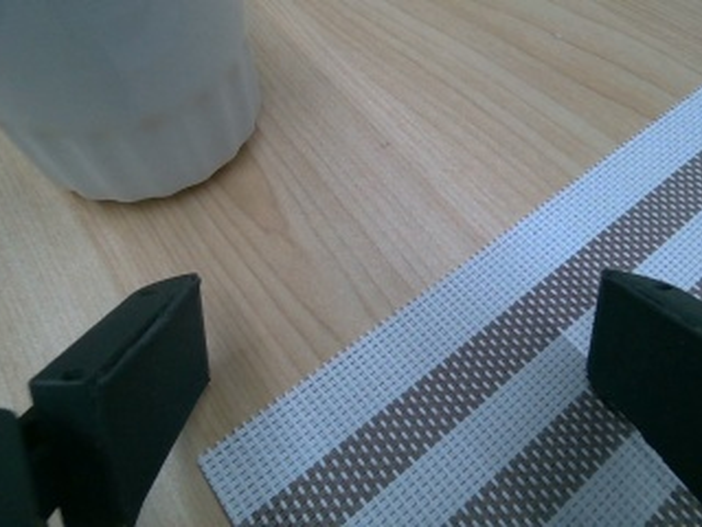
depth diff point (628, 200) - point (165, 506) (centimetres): 3.3
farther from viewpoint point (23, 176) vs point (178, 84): point (23, 176)
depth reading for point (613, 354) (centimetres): 7.9
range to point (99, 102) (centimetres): 9.1
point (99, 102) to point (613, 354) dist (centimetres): 10.3
